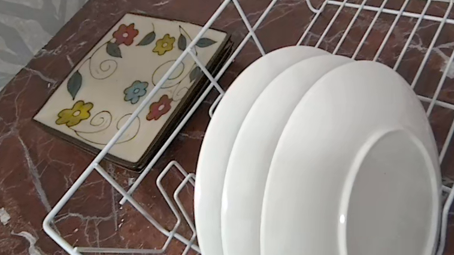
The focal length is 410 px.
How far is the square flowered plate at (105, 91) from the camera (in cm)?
54.9
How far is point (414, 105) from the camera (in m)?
0.306
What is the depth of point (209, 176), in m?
0.252
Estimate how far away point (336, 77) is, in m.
0.264
